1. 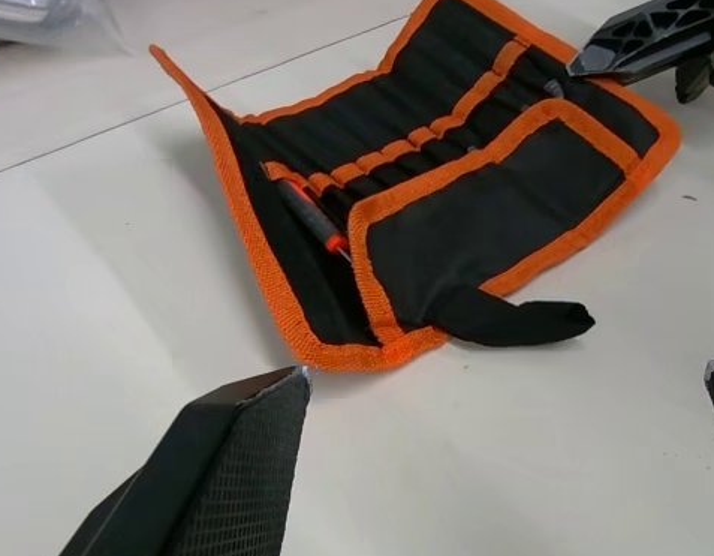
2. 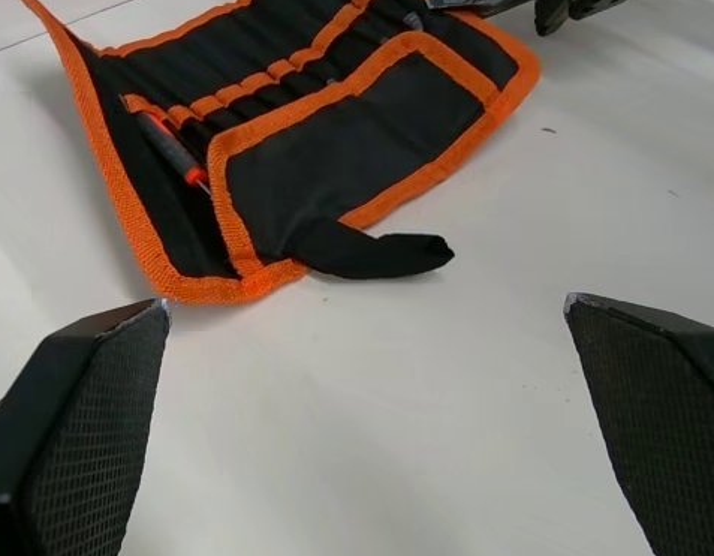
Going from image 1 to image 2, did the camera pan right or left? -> Right.
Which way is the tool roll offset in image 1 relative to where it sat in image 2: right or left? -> Right.
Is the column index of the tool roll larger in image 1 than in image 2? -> Yes.
